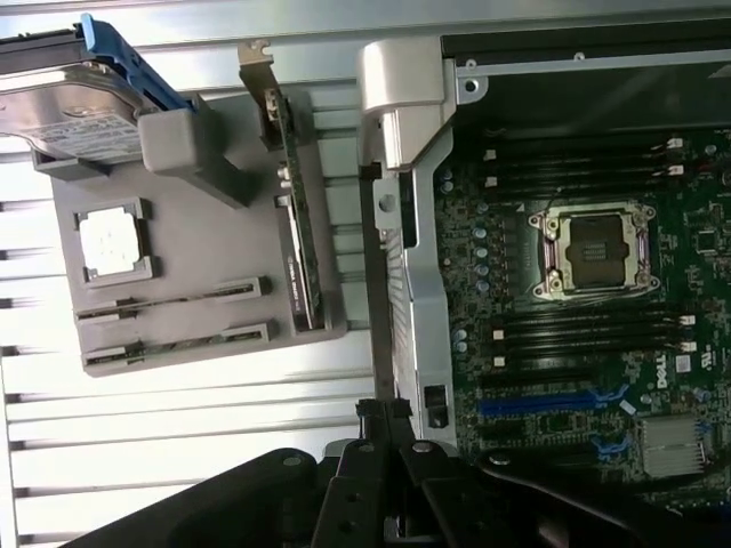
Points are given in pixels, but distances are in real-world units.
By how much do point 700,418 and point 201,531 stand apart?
1.371ft

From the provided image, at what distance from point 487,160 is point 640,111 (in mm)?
107

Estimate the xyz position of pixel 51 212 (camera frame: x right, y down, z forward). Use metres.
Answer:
(-0.258, -0.055, 0.368)

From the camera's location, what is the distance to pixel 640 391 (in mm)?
359

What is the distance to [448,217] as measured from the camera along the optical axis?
13.96 inches

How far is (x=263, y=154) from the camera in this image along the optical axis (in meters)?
0.36

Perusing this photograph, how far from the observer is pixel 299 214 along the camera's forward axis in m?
0.29

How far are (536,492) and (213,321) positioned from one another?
0.31 metres

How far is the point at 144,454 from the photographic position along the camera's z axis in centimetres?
37.2

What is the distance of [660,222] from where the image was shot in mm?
357

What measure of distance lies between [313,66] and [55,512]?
0.43 metres

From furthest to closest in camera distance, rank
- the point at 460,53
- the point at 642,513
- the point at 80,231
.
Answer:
1. the point at 80,231
2. the point at 460,53
3. the point at 642,513

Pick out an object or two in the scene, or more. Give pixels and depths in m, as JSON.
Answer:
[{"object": "tray", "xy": [218, 240], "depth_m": 0.360}, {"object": "computer case", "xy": [419, 287], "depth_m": 0.210}]

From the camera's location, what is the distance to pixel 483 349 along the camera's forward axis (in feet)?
1.17

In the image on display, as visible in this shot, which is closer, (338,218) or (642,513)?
(642,513)

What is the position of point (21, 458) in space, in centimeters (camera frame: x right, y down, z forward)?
(-28.7, 15.0, 37.3)

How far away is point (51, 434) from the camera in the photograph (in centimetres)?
37.2
